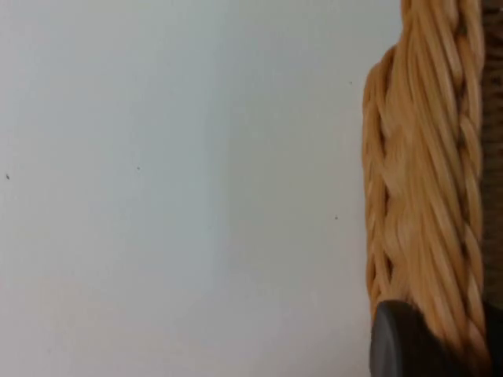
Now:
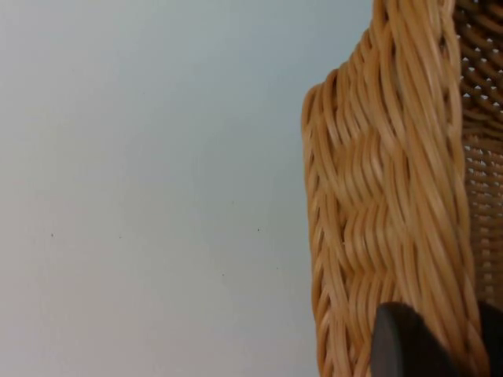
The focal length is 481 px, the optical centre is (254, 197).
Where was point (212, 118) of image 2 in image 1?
out of view
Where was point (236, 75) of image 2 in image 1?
out of view
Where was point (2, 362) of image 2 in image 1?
out of view
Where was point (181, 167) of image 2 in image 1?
[242, 23]
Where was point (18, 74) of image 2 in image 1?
out of view
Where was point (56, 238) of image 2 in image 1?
[15, 178]
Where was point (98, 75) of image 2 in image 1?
out of view
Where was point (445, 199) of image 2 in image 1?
moved
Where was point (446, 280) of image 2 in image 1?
moved
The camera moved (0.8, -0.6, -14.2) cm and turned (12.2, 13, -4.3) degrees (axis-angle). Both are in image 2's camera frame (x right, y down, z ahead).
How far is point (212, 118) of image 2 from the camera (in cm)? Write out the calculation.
In image 1: out of view, so can't triangulate
Estimated depth ≈ 33.7 cm
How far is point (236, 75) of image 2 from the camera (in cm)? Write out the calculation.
In image 1: out of view, so can't triangulate
Estimated depth ≈ 35.8 cm
